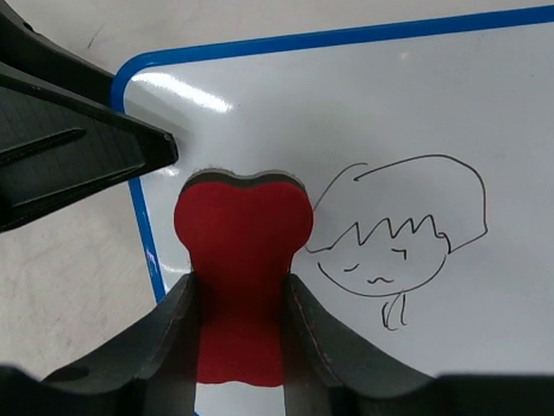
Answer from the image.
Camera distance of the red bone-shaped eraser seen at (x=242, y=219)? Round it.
Roughly 0.13 metres.
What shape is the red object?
Like a bone
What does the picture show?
A black gripper holds a red object with a dark edge over a blue-edged whiteboard that has a simple black line drawing on it.
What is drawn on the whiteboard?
A simple cartoon face with zigzag bangs
